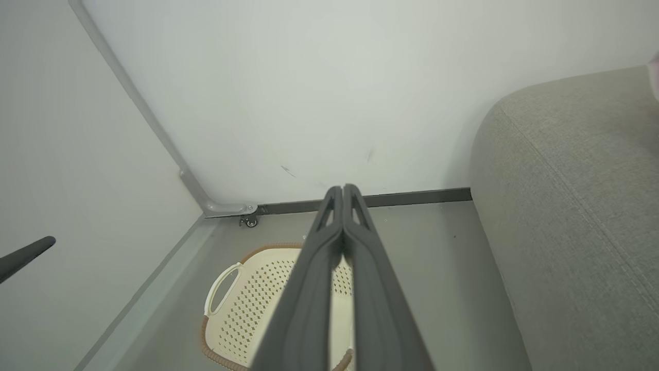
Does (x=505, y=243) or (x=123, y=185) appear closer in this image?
(x=505, y=243)

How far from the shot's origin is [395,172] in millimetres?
655

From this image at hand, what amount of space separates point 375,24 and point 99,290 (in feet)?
2.62

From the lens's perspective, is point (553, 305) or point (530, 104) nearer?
point (553, 305)

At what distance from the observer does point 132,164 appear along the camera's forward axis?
625 millimetres

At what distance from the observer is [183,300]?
0.65 metres

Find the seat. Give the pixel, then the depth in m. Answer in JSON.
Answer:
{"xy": [576, 196], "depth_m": 0.238}

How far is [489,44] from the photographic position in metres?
0.44

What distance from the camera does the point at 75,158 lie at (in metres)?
0.51

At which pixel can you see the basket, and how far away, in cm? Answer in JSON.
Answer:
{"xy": [242, 309], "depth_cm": 50.3}

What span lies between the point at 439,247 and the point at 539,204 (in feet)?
1.09

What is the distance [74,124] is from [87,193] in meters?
0.15

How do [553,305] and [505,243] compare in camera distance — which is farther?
[505,243]

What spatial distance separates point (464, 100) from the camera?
0.51 m

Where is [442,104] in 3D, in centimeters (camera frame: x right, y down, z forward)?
(23.2, -16.1, 52.3)

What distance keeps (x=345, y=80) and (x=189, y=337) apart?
2.194ft

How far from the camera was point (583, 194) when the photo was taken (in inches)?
9.20

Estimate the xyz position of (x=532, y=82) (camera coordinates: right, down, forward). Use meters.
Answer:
(0.377, -0.186, 0.462)

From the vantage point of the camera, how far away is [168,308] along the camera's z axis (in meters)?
0.64
